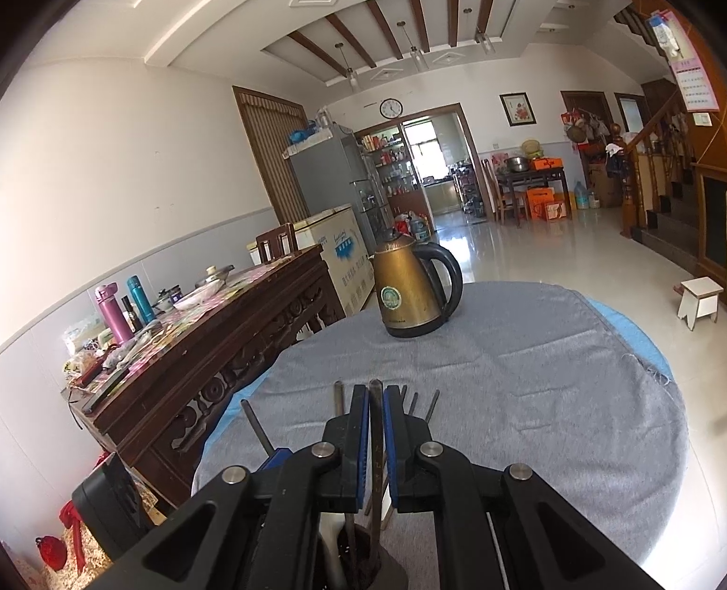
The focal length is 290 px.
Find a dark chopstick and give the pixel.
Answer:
(376,437)

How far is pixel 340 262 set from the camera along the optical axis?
2250mm

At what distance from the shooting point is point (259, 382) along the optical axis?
2.187ft

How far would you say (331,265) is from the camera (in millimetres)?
2095

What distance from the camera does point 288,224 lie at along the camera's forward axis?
152.5 centimetres

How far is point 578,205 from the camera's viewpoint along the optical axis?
3.51 m

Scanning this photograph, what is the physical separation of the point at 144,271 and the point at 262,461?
1.46 metres

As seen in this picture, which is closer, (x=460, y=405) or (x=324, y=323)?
(x=460, y=405)

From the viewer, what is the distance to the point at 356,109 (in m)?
4.12

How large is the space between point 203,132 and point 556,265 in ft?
10.37

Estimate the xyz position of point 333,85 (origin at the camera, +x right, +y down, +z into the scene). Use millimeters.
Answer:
(-459, -3115, 3427)

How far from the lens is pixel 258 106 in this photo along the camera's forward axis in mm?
2583

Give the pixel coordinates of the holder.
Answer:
[363,572]

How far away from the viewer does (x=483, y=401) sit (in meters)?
0.39

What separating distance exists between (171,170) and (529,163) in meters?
4.07

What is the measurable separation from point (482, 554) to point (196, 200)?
2.22 m

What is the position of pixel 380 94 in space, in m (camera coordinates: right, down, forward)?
(0.243, -3.325, 3.901)

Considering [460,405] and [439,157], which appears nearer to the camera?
[460,405]

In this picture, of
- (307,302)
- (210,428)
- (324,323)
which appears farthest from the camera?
(324,323)
